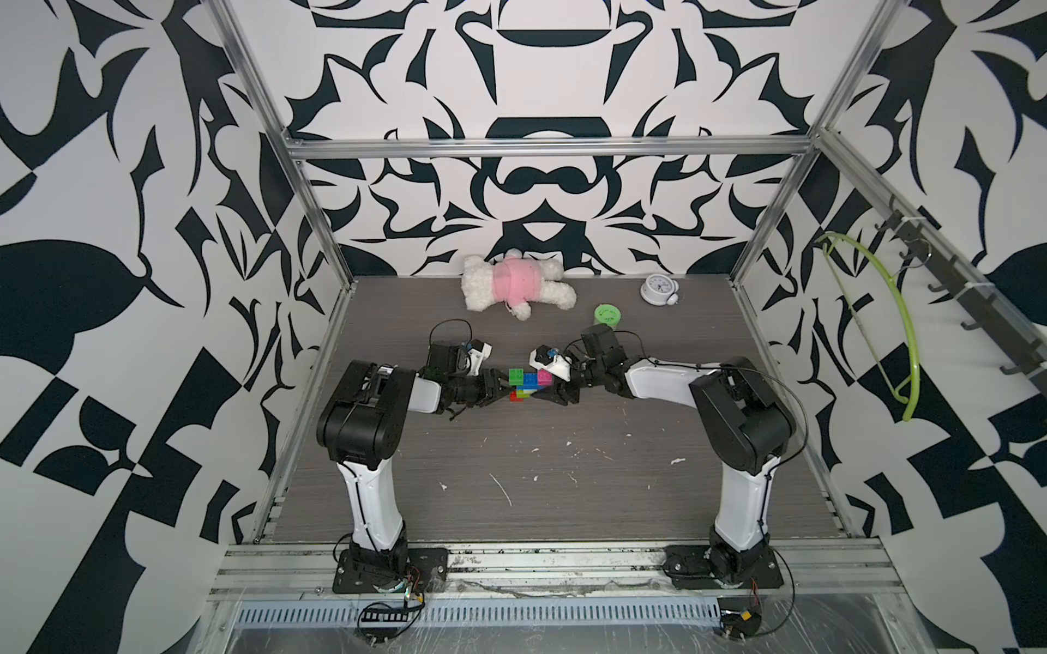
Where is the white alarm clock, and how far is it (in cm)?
(659, 289), 116.0 cm
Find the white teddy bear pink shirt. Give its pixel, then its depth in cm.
(516, 280), 109.5 cm
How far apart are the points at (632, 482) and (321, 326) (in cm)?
90.7
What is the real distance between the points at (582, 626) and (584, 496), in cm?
21.6
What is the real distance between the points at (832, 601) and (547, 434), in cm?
58.5
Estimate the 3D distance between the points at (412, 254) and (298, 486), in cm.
65.8
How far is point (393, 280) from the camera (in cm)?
125.4
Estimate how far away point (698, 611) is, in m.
0.719
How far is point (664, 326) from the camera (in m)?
1.136
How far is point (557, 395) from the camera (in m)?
0.853
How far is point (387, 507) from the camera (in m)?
0.622
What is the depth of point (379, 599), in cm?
72.8
